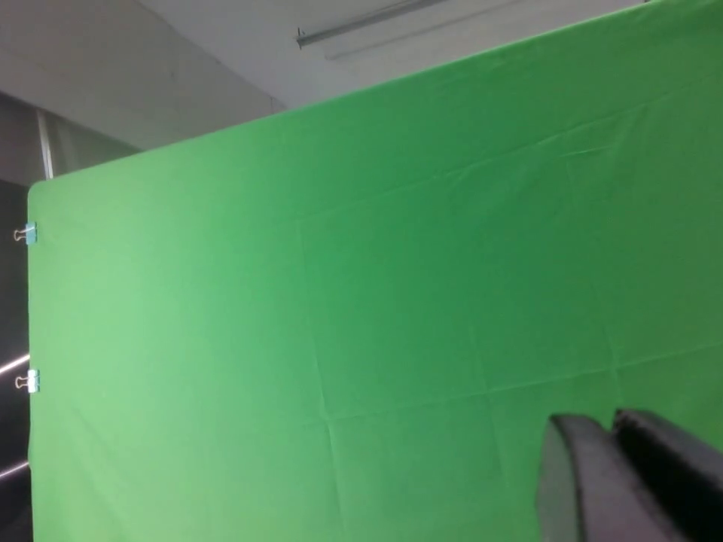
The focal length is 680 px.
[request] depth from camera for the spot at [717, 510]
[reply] Approx. 84 millimetres.
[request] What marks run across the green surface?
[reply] Fold creases
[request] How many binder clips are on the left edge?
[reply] There are two binder clips.
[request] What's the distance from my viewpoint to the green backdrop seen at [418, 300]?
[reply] Approx. 801 millimetres.
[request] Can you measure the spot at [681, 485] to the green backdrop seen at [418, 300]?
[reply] Approx. 713 millimetres.
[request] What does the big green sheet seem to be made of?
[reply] Fabric
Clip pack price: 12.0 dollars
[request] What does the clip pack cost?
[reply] The clip pack costs 12.0 dollars.
